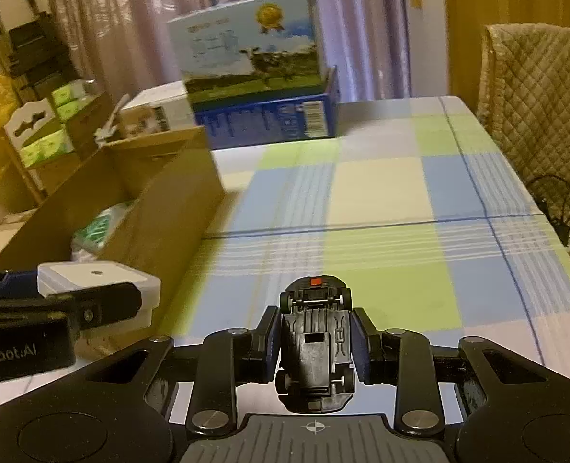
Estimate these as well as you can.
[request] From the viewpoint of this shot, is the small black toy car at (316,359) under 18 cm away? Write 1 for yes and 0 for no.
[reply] 1
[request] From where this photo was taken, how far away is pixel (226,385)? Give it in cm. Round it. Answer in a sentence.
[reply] Relative to the camera, pixel (226,385) sits at a depth of 7 cm.
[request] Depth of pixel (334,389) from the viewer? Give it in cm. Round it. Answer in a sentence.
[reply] The estimated depth of pixel (334,389) from the camera is 11 cm.
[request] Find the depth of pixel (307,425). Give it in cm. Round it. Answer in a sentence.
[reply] Pixel (307,425) appears at a camera distance of 6 cm.
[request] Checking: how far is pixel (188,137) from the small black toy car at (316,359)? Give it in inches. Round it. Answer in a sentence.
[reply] The straight-line distance between pixel (188,137) and the small black toy car at (316,359) is 19 in.
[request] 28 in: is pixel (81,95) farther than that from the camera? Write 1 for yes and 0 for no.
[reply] 1
